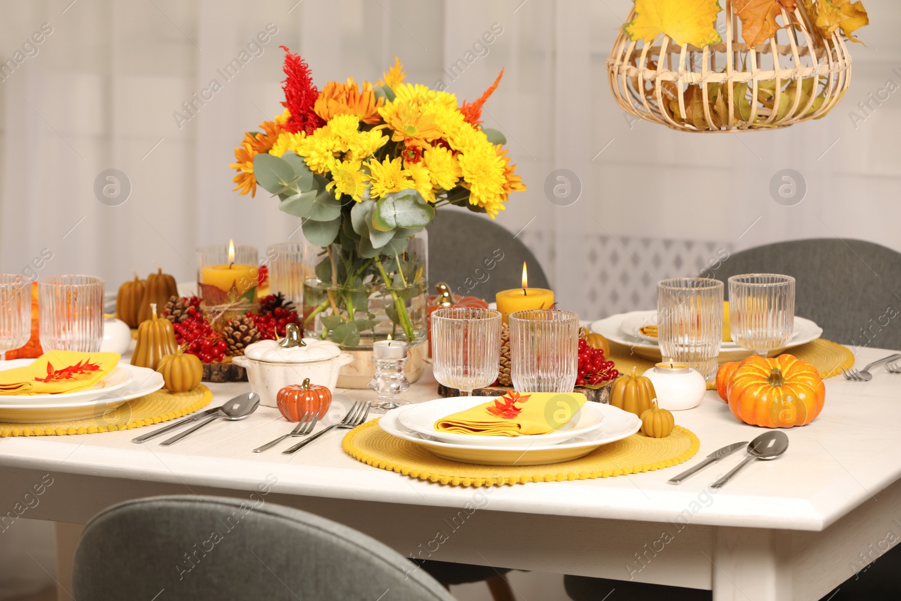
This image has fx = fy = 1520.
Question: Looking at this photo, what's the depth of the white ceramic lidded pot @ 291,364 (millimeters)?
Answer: I'd say 1863 millimeters.

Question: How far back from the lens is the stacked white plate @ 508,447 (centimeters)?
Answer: Looks like 162.3 centimeters.

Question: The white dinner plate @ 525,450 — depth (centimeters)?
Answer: The camera is 162.5 centimeters from the white dinner plate @ 525,450.

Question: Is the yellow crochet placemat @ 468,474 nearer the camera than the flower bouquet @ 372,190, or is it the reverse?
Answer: The yellow crochet placemat, I think.

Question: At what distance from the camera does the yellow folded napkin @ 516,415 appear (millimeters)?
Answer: About 1676 millimeters.

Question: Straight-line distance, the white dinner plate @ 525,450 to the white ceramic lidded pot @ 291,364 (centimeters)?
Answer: About 37.3 centimeters, straight-line.

